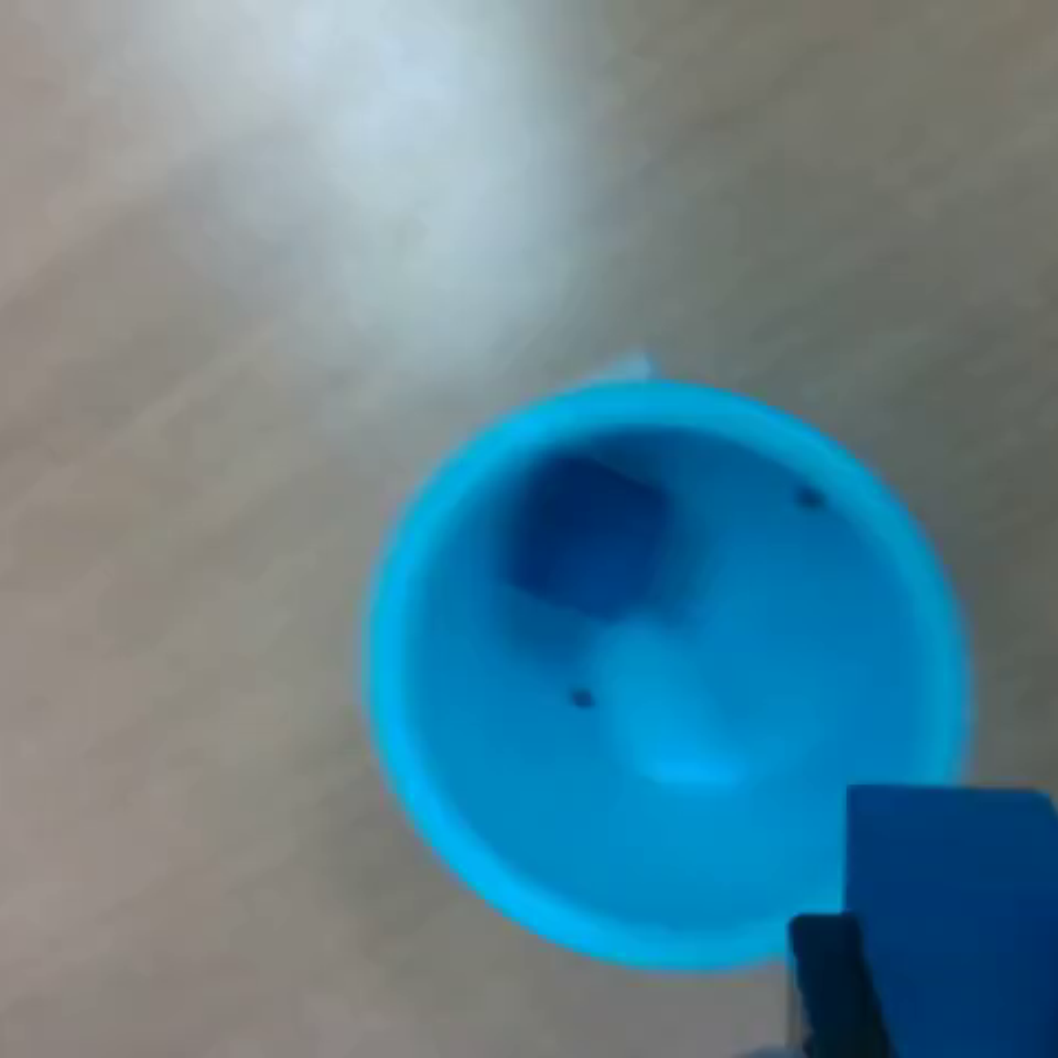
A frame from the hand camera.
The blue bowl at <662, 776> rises 7.6 cm from the table.
